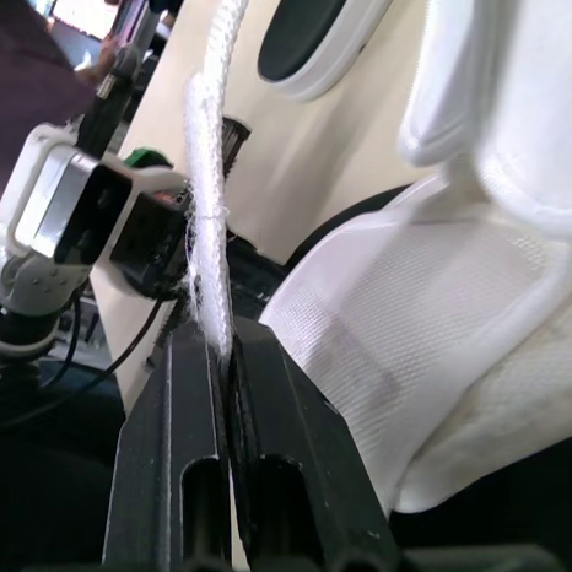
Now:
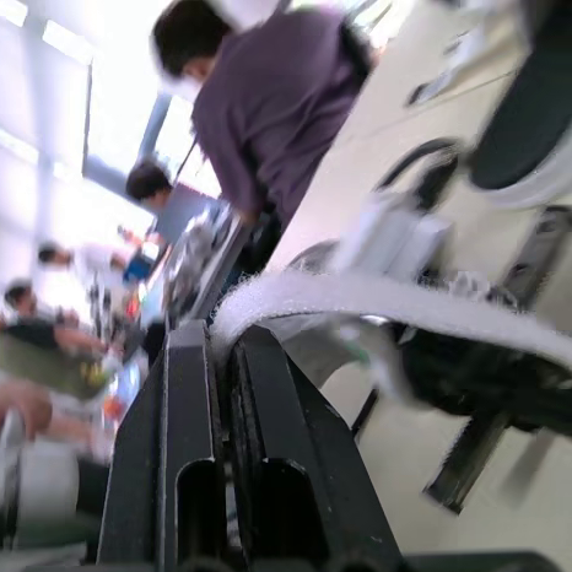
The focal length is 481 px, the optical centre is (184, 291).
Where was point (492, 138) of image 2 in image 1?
[279, 17]
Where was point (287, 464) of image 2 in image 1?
on the gripper
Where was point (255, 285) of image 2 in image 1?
moved
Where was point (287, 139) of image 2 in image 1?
out of view
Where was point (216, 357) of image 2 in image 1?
on the gripper
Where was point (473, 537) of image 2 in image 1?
hidden
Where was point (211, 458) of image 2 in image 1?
on the gripper
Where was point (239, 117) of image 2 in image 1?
out of view
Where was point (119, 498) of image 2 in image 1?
on the gripper
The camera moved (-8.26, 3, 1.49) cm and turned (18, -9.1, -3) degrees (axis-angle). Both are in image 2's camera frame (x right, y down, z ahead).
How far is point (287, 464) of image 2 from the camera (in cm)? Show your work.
Same point in image 1: it moves with the camera, so can't triangulate
Estimated depth ≈ 6.0 cm
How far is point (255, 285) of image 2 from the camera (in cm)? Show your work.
Same point in image 1: it moved, so can't triangulate
Estimated depth ≈ 9.1 cm
